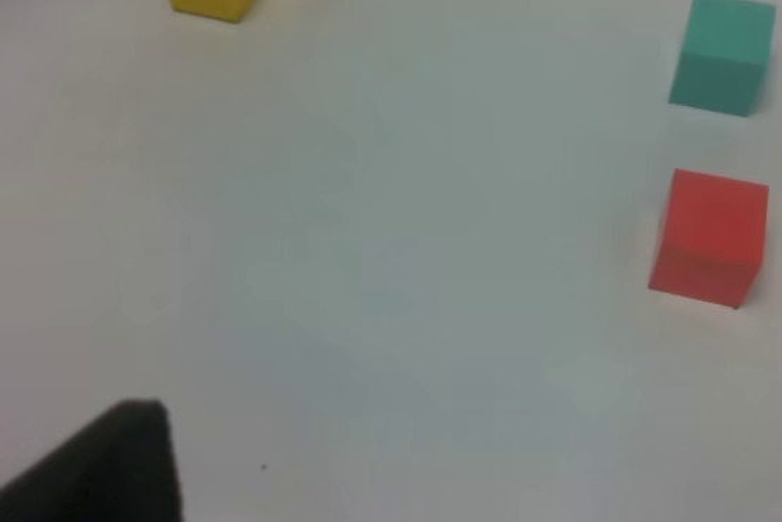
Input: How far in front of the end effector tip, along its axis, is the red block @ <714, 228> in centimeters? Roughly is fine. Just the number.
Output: 22
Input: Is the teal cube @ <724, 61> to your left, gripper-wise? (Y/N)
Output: N
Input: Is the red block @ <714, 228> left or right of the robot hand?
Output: right
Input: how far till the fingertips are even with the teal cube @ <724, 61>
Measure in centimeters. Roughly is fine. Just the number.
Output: 30
